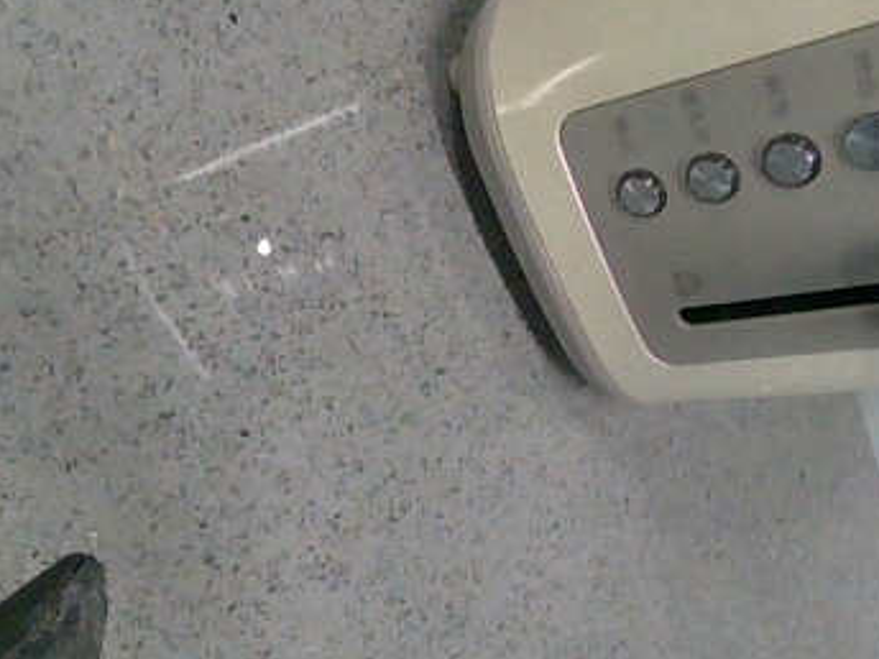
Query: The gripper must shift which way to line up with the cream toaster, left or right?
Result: right
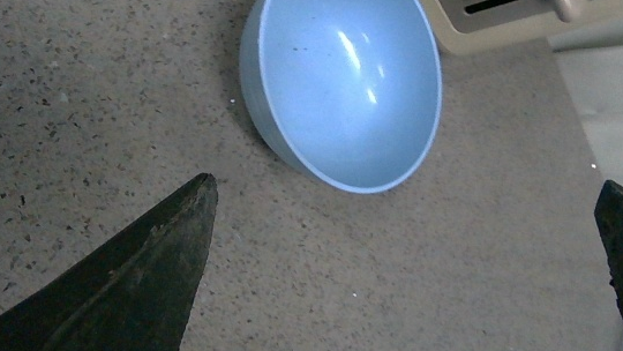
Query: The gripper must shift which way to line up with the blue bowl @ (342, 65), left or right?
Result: left
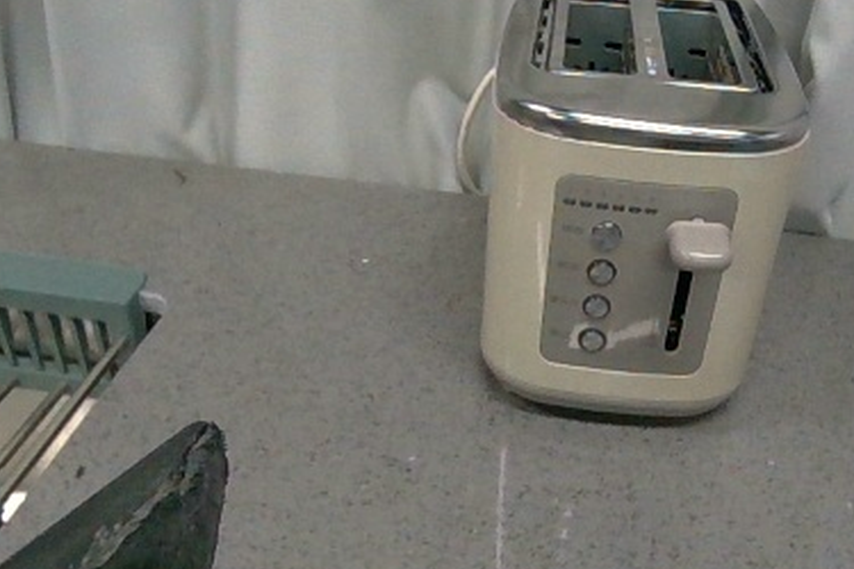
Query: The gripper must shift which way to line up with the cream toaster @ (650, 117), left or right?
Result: right
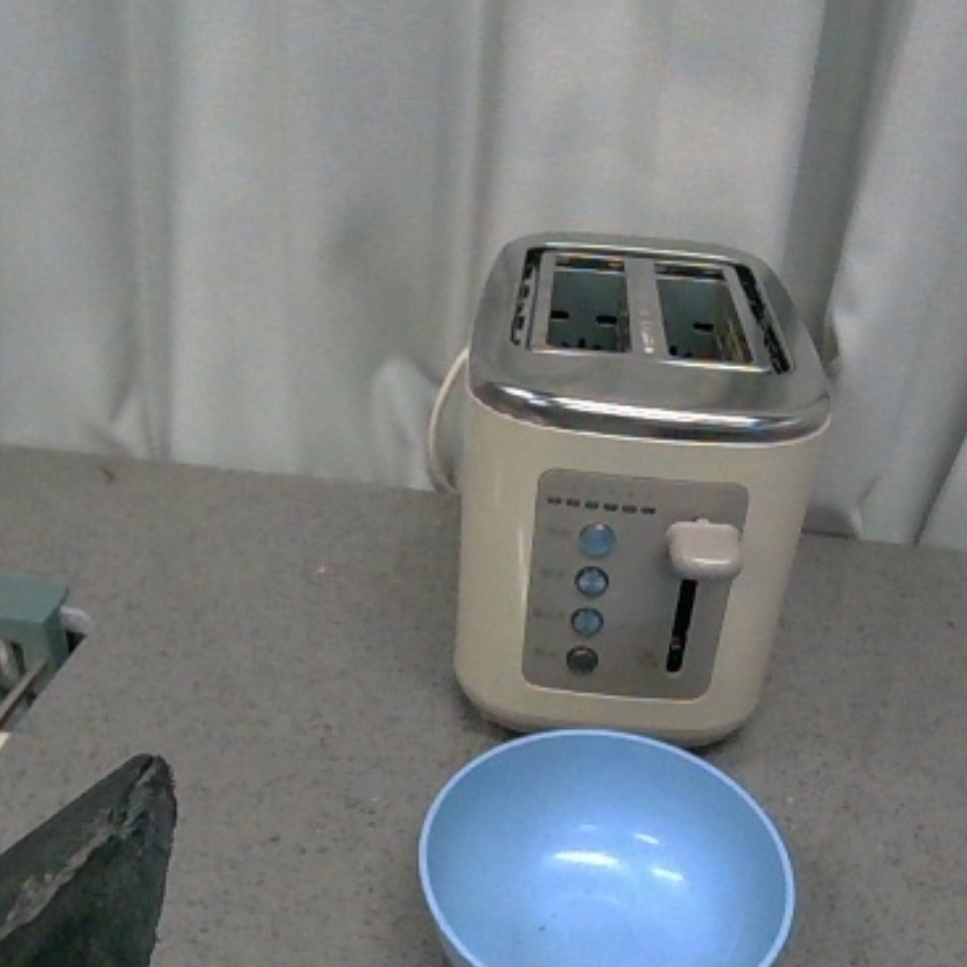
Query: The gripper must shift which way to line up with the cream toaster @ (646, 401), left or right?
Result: right
